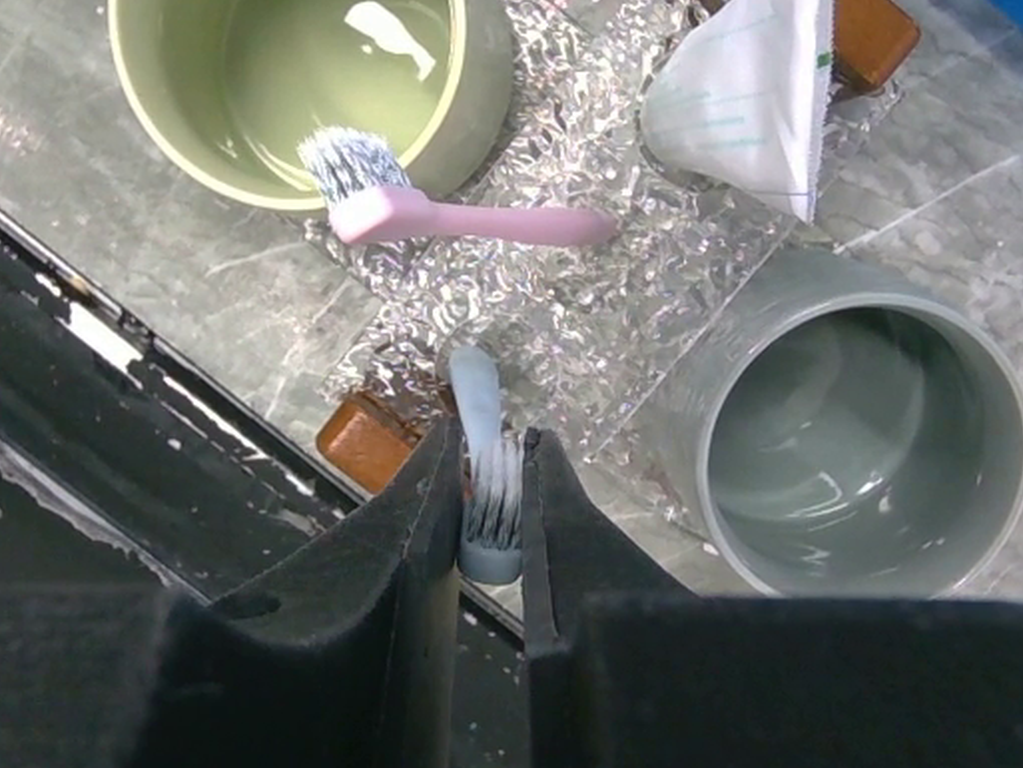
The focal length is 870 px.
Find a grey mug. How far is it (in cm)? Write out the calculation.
Location: (704, 399)
Edges: (708, 332), (989, 555)
Apparent size = sqrt((989 - 708)^2 + (555 - 332)^2) = 359 px
Physical size: about 9.6 cm
Distance = focal length * physical size / apparent size = 870 * 9.6 / 359 = 23.3 cm
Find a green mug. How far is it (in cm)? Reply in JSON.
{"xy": [136, 60], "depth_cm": 21.9}
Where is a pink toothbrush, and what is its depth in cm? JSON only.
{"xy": [465, 222], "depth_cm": 15.0}
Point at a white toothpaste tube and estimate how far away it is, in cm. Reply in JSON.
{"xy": [754, 60], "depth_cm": 16.2}
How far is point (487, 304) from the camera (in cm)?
24.9
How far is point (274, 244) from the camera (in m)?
0.313
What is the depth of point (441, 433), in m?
0.138
